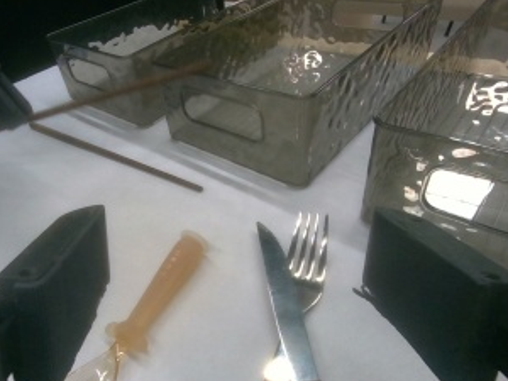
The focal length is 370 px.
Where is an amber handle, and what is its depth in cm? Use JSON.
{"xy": [129, 332], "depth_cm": 20.3}
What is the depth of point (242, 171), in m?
0.307
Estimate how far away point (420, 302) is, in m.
0.080
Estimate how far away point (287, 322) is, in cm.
19.3
